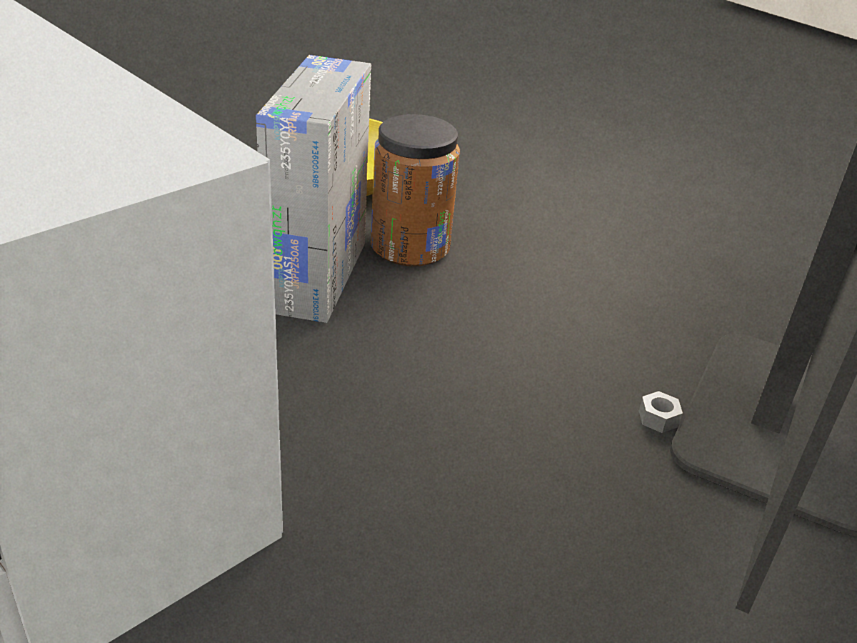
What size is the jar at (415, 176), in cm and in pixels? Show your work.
Real size ~ 16.0 cm
Endpoints: (412, 266), (418, 114)
Size in pixels = sqrt((418 - 412)**2 + (266 - 114)**2) = 152 px
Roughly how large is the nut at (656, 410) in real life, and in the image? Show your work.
Real size ~ 3.6 cm
Endpoints: (640, 404), (679, 420)
Size in pixels = sqrt((679 - 640)**2 + (420 - 404)**2) = 42 px
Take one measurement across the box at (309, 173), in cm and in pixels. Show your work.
Real size ~ 25.8 cm
Endpoints: (305, 319), (314, 56)
Size in pixels = sqrt((314 - 305)**2 + (319 - 56)**2) = 263 px
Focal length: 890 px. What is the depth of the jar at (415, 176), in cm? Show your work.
Depth = focal length * real size / size in pixels = 890 * 16.0 / 152 = 93.7 cm
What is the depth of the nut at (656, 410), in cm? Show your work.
Depth = focal length * real size / size in pixels = 890 * 3.6 / 42 = 76.3 cm
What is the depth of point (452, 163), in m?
0.921
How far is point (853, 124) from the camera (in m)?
1.410
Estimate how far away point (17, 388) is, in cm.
44.2
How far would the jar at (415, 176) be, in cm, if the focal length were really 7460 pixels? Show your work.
Depth = focal length * real size / size in pixels = 7460 * 16.0 / 152 = 785.3 cm
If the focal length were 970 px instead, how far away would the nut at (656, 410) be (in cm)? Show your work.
Depth = focal length * real size / size in pixels = 970 * 3.6 / 42 = 83.1 cm
